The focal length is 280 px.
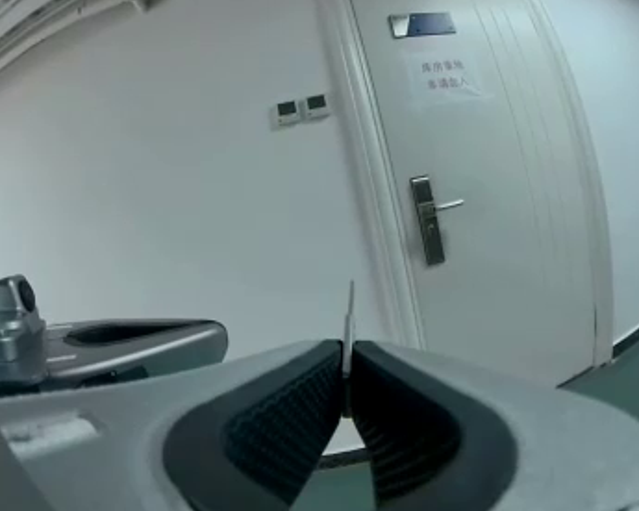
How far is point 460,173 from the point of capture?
3.010 feet

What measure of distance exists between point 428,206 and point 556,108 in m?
0.750

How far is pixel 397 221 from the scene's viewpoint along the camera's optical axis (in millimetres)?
957

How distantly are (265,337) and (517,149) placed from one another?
3.971ft

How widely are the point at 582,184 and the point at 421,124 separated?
0.781 m

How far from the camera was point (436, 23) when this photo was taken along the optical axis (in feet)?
2.674

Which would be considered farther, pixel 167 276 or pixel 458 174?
pixel 167 276

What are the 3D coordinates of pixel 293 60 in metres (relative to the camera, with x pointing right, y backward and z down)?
(-0.112, -0.876, -0.709)

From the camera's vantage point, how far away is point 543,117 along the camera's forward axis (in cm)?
84.5

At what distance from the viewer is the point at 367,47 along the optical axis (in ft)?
2.809

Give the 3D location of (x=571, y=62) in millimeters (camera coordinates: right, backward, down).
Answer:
(1144, -777, -835)

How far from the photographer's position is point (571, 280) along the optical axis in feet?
3.118

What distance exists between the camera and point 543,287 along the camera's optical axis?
3.164 feet

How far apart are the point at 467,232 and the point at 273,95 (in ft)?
2.886

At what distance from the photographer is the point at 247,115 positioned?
36.25 inches

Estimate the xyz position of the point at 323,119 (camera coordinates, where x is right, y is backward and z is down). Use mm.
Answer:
(6, -908, -475)

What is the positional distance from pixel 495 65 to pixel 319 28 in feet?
2.405

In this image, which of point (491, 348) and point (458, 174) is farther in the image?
point (491, 348)

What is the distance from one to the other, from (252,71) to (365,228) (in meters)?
0.720

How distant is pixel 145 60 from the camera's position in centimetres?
90.1
